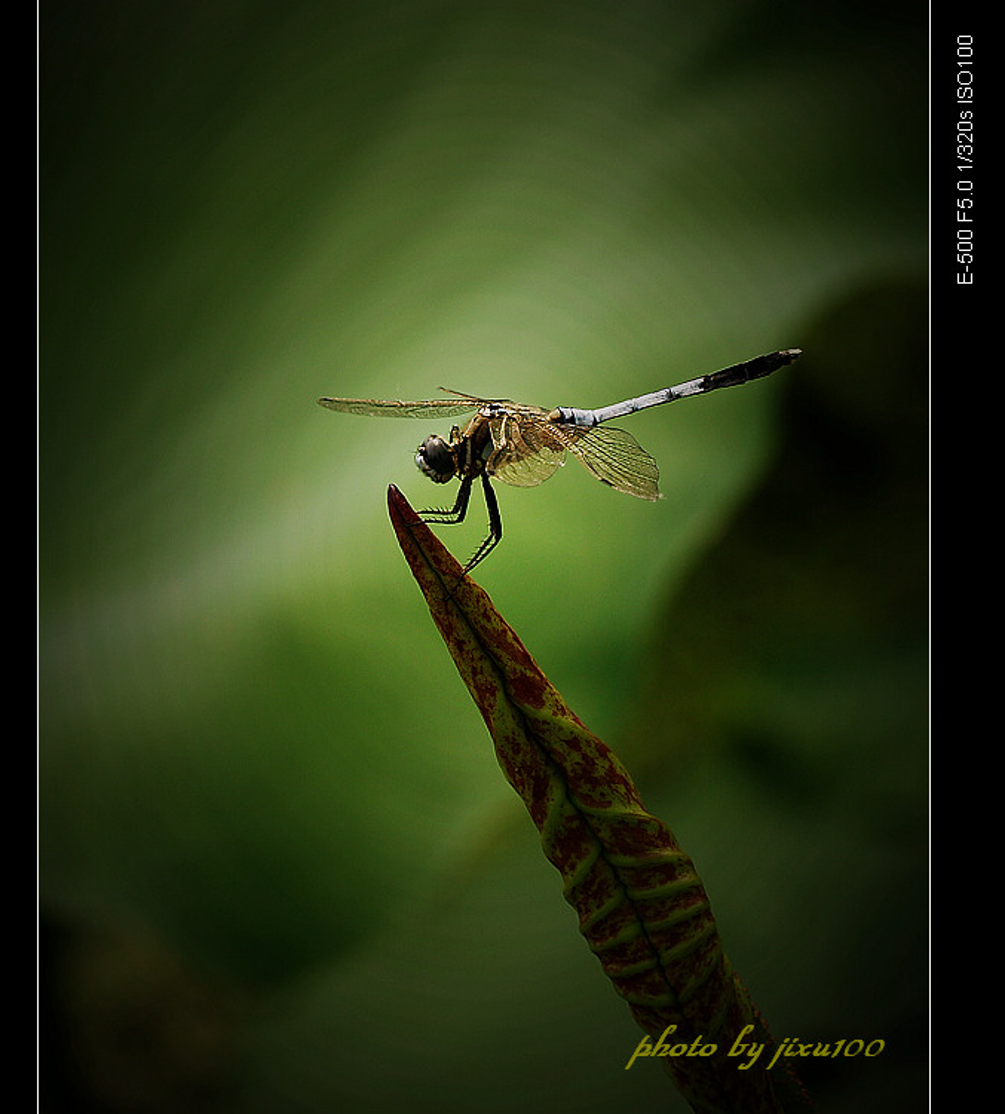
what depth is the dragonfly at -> Seen from the camera, the dragonfly lies at a depth of 16.8 centimetres.
